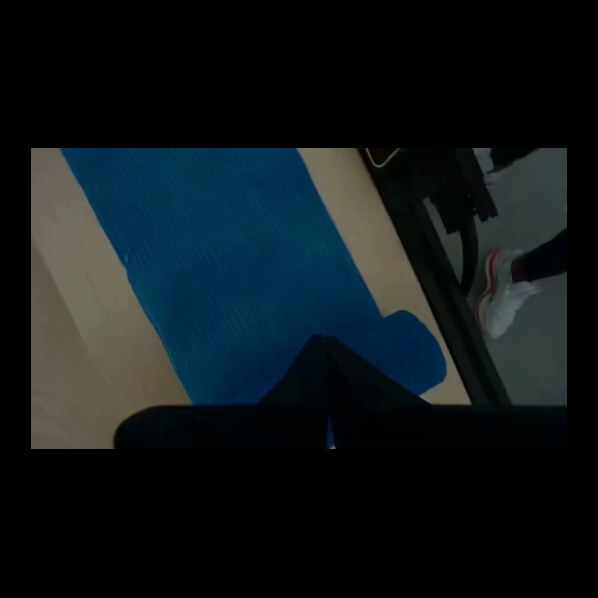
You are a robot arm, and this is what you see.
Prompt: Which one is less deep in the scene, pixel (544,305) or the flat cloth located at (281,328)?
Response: flat cloth located at (281,328)

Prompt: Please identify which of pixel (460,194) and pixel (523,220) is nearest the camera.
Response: pixel (460,194)

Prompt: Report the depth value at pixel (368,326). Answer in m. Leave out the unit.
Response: 0.136

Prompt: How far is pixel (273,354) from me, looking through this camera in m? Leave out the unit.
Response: 0.130

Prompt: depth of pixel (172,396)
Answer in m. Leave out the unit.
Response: 0.125

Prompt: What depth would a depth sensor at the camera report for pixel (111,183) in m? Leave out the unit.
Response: 0.124

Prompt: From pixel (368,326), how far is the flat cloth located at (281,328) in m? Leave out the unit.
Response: 0.044

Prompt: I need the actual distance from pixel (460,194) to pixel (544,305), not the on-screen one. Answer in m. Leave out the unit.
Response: 1.143

